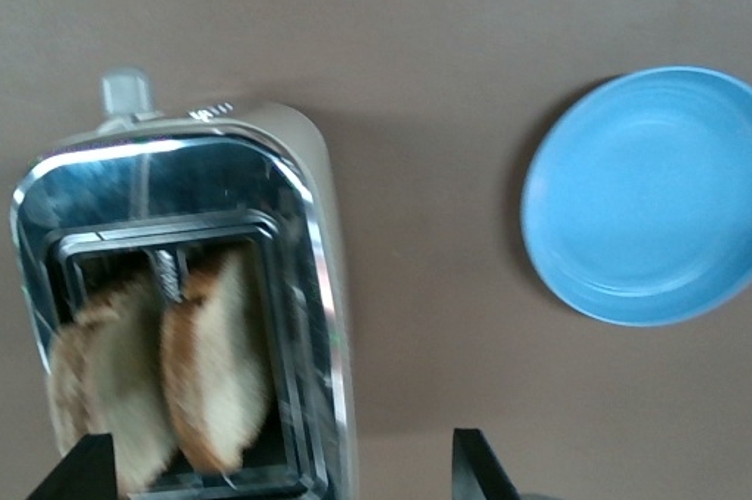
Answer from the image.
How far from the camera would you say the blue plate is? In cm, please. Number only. 43.5
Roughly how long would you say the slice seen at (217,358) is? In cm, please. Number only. 10.2
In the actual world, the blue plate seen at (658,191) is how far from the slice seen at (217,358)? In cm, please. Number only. 36.2
